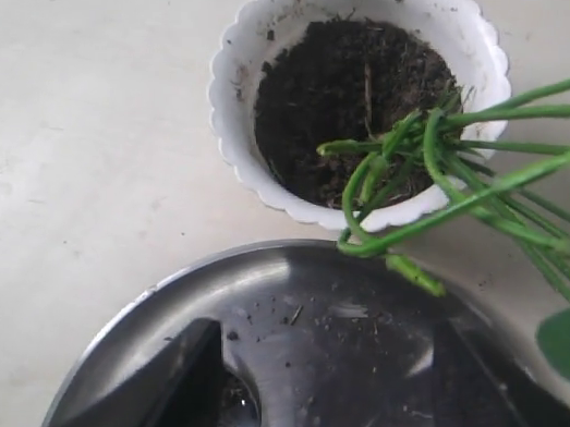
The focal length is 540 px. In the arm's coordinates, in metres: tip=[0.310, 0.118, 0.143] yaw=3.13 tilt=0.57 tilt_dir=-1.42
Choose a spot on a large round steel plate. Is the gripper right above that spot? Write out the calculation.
Large round steel plate: pixel (344, 291)
Where the gripper would land: (354, 339)
Offset right in the picture ~ -0.005 m
Offset up in the picture ~ 0.023 m
Picture right, in the arm's axes = (cos(yaw), sin(yaw)) = (cos(3.13), sin(3.13)) = (-1.000, 0.012)
Picture up, in the arm's axes = (-sin(yaw), cos(yaw)) = (-0.012, -1.000)
Move = offset right * picture right + offset up * picture up = -0.005 * (-1.000, 0.012) + 0.023 * (-0.012, -1.000) = (0.005, -0.023) m
New position = tip + move = (0.310, 0.118) + (0.005, -0.023) = (0.315, 0.095) m
Length of the move = sqrt(0.005**2 + (-0.023)**2) = 0.024 m
Lined up (within 0.02 m)? 0.024 >= 0.02, so no
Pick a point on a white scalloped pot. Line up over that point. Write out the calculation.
White scalloped pot: pixel (233, 96)
Where the gripper would land: (354, 339)
Offset right in the picture ~ -0.047 m
Offset up in the picture ~ 0.097 m
Picture right, in the arm's axes = (cos(yaw), sin(yaw)) = (cos(3.13), sin(3.13)) = (-1.000, 0.012)
Picture up, in the arm's axes = (-sin(yaw), cos(yaw)) = (-0.012, -1.000)
Move = offset right * picture right + offset up * picture up = -0.047 * (-1.000, 0.012) + 0.097 * (-0.012, -1.000) = (0.046, -0.098) m
New position = tip + move = (0.310, 0.118) + (0.046, -0.098) = (0.356, 0.020) m
Length of the move = sqrt(0.046**2 + (-0.098)**2) = 0.108 m
Lined up to begin with (within 0.02 m)? 0.108 >= 0.02, so no
